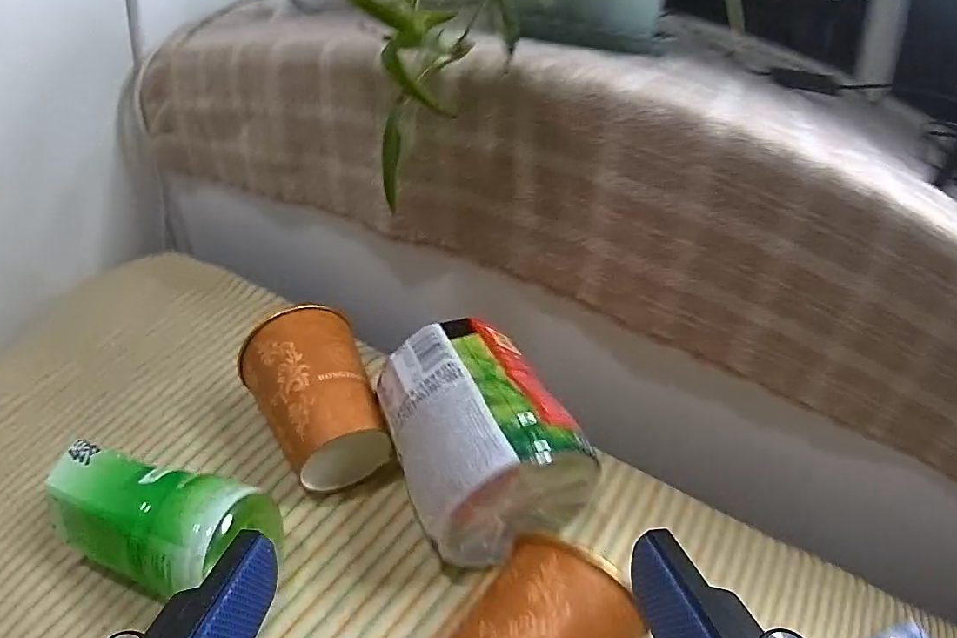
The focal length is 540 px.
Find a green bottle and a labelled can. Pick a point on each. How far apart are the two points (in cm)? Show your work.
Green bottle: pixel (157, 527), depth ≈ 19.2 cm
Labelled can: pixel (496, 460), depth ≈ 20.3 cm
Gap across the image ≈ 14.1 cm
Depth gap = 20.3 - 19.2 = 1.1 cm
Total distance = √(gap across the image² + depth gap²) = √(14.1² + 1.1²) = 14.1 cm
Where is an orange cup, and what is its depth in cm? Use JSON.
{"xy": [553, 621], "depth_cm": 17.7}
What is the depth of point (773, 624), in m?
0.229
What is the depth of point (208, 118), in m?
0.379
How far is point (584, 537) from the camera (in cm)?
27.0
